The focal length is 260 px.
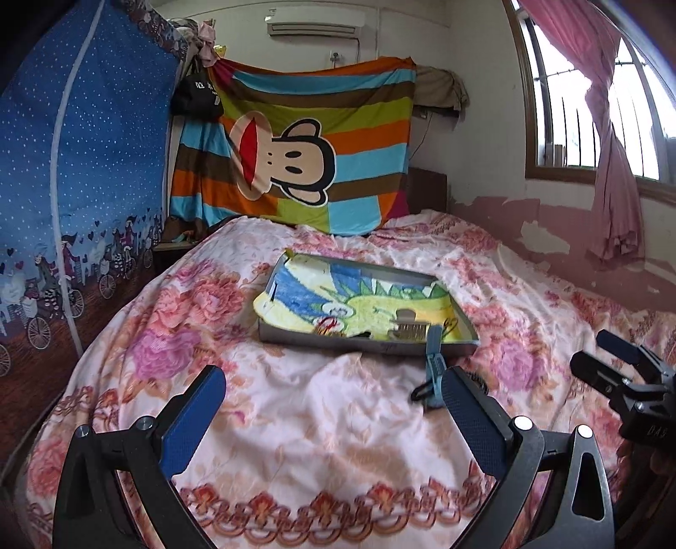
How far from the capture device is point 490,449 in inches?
2.37

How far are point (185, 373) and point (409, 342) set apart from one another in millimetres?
295

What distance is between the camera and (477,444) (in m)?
0.068

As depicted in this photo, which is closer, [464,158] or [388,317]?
[388,317]

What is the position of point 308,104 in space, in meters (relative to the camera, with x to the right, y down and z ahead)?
(-0.173, -1.287, 1.407)

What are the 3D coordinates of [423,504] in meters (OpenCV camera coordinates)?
(0.062, 0.146, 0.128)

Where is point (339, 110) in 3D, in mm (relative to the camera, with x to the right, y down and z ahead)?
(36, -1274, 1477)

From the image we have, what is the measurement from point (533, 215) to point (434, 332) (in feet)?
4.338

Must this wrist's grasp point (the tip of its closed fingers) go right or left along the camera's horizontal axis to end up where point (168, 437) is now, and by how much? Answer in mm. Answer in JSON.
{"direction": "left", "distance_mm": 49}

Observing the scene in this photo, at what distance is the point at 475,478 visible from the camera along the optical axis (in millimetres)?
149

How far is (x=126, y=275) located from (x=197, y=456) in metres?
0.987

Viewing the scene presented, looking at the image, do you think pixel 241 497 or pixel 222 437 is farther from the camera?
pixel 222 437

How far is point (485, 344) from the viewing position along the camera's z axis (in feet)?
1.287

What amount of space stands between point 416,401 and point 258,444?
193 millimetres

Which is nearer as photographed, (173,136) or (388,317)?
(388,317)

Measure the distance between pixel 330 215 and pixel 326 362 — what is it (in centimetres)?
119.9

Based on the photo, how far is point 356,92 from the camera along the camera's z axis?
1453 mm

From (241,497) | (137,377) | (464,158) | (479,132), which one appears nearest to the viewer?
(241,497)

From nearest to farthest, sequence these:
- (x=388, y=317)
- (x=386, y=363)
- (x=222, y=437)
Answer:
1. (x=222, y=437)
2. (x=386, y=363)
3. (x=388, y=317)

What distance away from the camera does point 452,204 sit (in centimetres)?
193.0

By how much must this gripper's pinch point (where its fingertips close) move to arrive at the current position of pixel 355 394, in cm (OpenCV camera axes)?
(2.6, 8.3, 16.1)

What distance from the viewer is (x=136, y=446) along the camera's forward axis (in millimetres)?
49

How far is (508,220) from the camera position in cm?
128.4

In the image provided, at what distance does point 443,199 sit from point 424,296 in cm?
173.5

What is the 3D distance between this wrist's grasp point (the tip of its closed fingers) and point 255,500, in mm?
149

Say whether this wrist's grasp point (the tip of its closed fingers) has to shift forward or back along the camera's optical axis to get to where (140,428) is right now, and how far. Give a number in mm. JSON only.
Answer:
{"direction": "back", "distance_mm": 74}

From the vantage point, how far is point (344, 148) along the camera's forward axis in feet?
4.992
